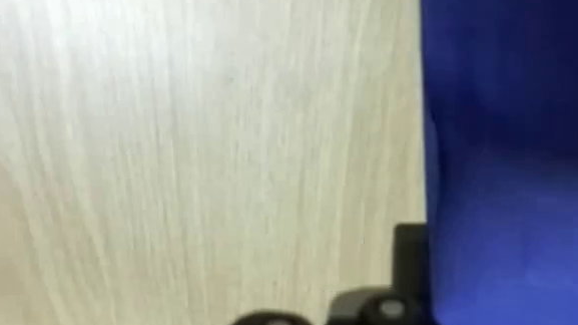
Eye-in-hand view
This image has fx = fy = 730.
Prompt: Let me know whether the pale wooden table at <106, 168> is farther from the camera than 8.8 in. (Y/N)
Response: Y

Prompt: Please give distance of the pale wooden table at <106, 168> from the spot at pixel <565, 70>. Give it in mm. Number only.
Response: 283

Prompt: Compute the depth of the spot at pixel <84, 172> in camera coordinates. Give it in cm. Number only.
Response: 37.3

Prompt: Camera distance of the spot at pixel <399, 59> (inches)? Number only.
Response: 13.8

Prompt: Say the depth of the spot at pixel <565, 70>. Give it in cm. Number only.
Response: 12.5

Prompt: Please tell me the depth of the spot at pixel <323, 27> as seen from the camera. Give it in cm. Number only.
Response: 34.2

